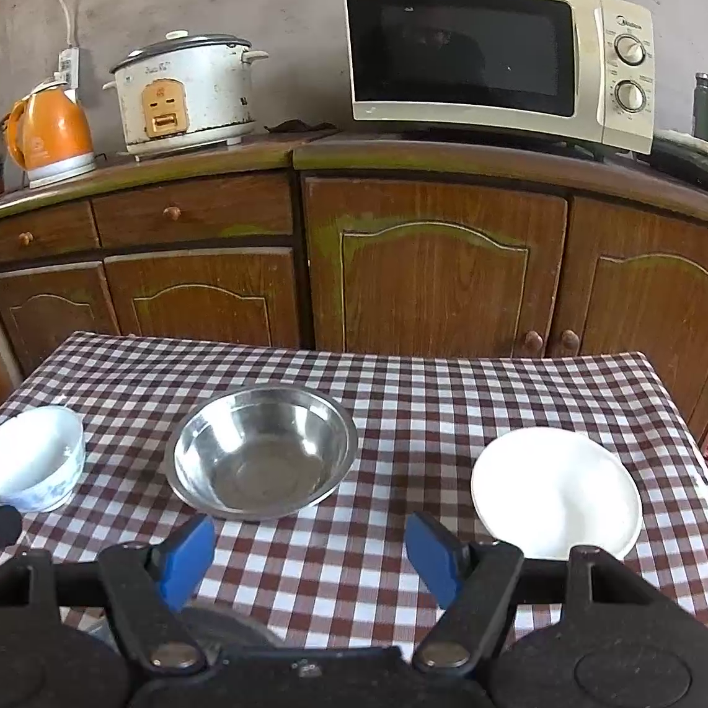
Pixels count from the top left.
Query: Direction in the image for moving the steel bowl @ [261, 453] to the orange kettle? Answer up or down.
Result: up
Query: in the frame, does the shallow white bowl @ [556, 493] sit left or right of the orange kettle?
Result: right
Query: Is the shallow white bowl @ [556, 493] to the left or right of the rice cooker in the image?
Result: right
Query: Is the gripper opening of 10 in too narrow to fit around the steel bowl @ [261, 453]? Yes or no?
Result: no
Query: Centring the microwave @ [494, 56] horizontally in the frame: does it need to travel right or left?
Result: left
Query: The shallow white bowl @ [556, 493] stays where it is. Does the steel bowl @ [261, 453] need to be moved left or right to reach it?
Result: right
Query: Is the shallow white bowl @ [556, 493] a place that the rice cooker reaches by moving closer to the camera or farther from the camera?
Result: closer
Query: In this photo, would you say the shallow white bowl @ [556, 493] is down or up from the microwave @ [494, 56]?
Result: down
